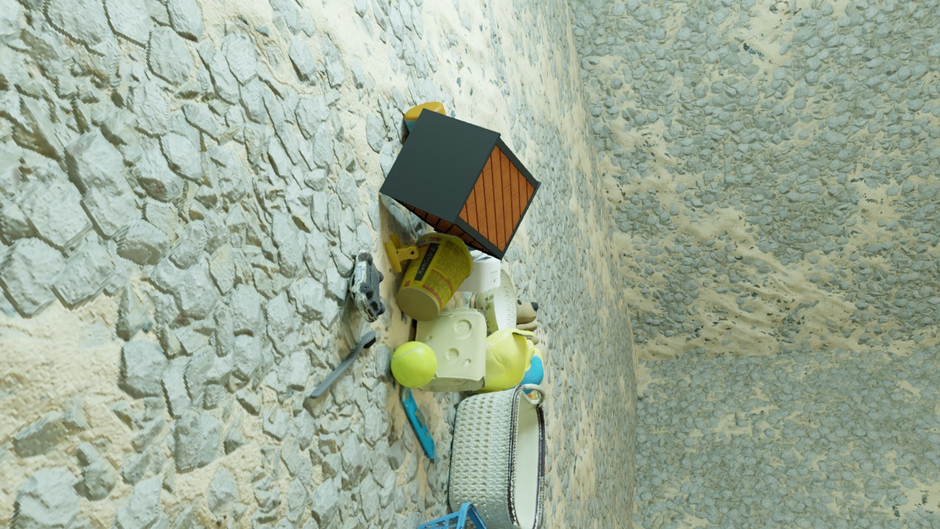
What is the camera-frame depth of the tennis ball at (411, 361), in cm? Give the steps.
Edge pixels: (413, 341), (413, 388)
Physical span across the view ≈ 6.7 cm
Apparent span = 388 - 341 = 47 px
Focal length ≈ 670 px
Depth = focal length * physical span / apparent span = 670 * 6.7 / 47 = 95.5 cm
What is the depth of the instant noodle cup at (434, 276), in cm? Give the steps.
Edge pixels: (452, 235), (418, 320)
Physical span across the view ≈ 13.8 cm
Apparent span = sqrt((452 - 418)^2 + (320 - 235)^2) = 92 px
Depth = focal length * physical span / apparent span = 670 * 13.8 / 92 = 100.5 cm
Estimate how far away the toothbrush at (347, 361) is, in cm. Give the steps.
Edge pixels: (375, 332), (310, 397)
Physical span across the view ≈ 11.4 cm
Apparent span = sqrt((375 - 310)^2 + (397 - 332)^2) = 92 px
Depth = focal length * physical span / apparent span = 670 * 11.4 / 92 = 83.0 cm
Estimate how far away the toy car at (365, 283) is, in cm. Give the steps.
Edge pixels: (364, 252), (368, 322)
Physical span across the view ≈ 9.1 cm
Apparent span = sqrt((368 - 364)^2 + (322 - 252)^2) = 70 px
Depth = focal length * physical span / apparent span = 670 * 9.1 / 70 = 87.1 cm
